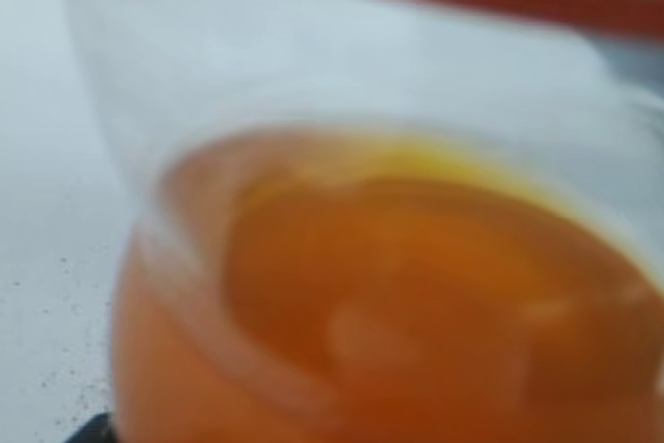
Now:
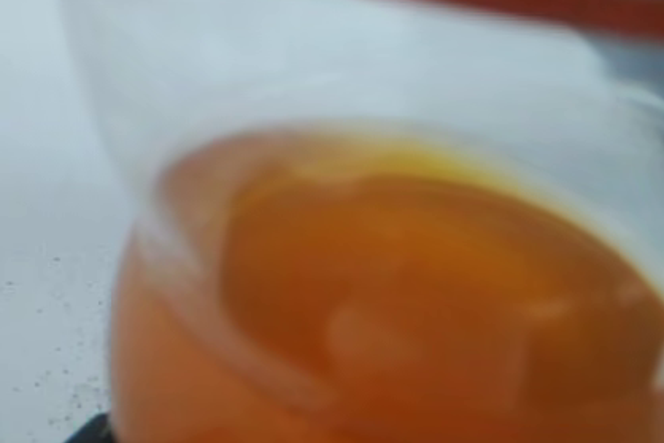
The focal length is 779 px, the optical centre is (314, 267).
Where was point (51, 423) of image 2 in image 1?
[57, 423]
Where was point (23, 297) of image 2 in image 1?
[29, 298]
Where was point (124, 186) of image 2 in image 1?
[130, 188]
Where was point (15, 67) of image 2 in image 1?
[20, 69]
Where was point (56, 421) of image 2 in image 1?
[62, 422]
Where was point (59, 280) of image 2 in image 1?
[65, 281]
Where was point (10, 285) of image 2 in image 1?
[16, 285]
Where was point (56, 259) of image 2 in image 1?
[62, 260]
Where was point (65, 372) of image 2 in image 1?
[72, 373]
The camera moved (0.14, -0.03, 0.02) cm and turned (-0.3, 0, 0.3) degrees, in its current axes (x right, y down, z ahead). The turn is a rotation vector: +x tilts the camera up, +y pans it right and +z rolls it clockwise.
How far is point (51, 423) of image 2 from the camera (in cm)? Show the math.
Same point in image 1: (57, 423)
Lens distortion: small
Without the rotation = (57, 423) rotated by (0.3, 0, -0.3) degrees = (58, 420)
Parallax in x = 58 - 51 = 7 px, too small to triangulate
Depth by eye ≈ 15.9 cm
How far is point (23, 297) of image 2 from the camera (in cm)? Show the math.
Same point in image 1: (29, 298)
Lens distortion: small
Without the rotation = (29, 298) rotated by (0.3, 0, -0.3) degrees = (29, 295)
Parallax in x = 29 - 23 = 6 px, too small to triangulate
Depth by eye ≈ 18.9 cm
